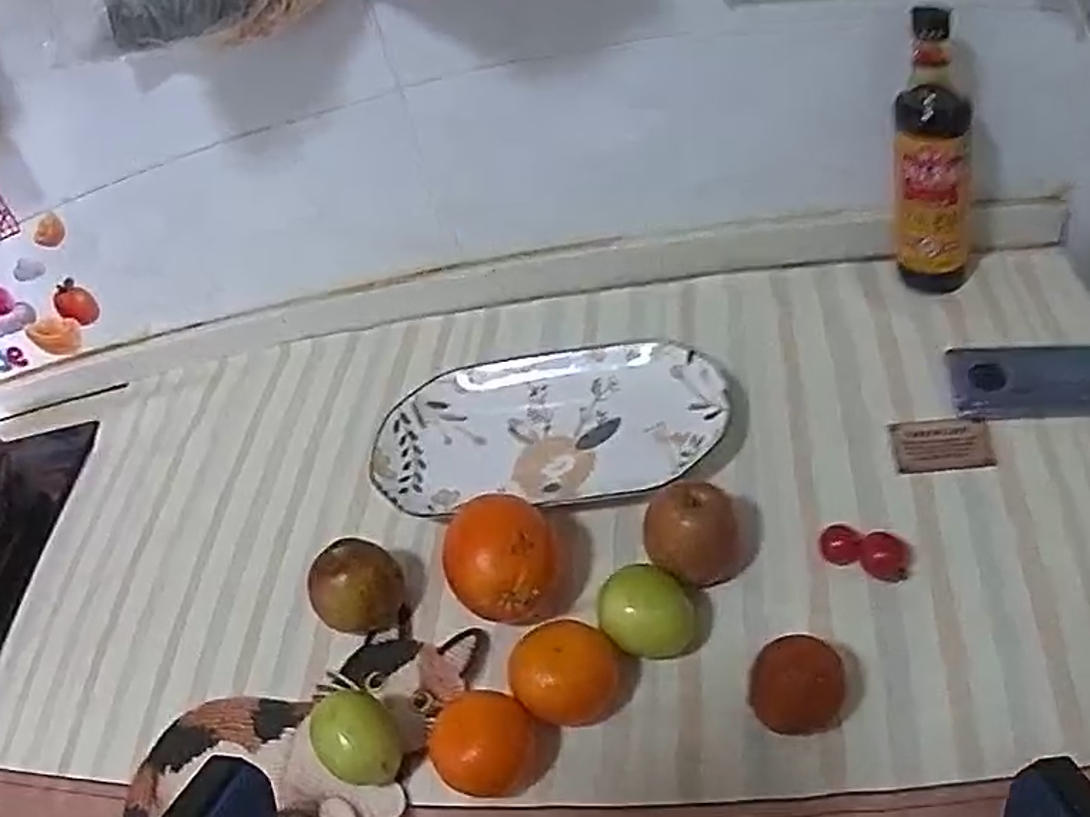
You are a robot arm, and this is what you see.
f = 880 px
Prompt: Would the phone have to move leftward in the picture to reach its centre?
Response: yes

Prompt: If someone pokes the right side of the phone from the camera's perspective, does it slide farther or closer with respect to the big orange at pixel (501, 553)?
Response: closer

Prompt: To switch this shot from landscape to portrait, suppose you rotate it a quarter turn to the left, counterclockwise. Would the bottle at pixel (934, 175) then sit above or below the green apple at pixel (647, 610)?
Response: above

Prompt: To stop the brown apple at pixel (693, 532) from being pushed sideways into the big orange at pixel (501, 553), which side of the brown apple at pixel (693, 532) should a stopper go on, right or left, as the camera sees it?
Response: left

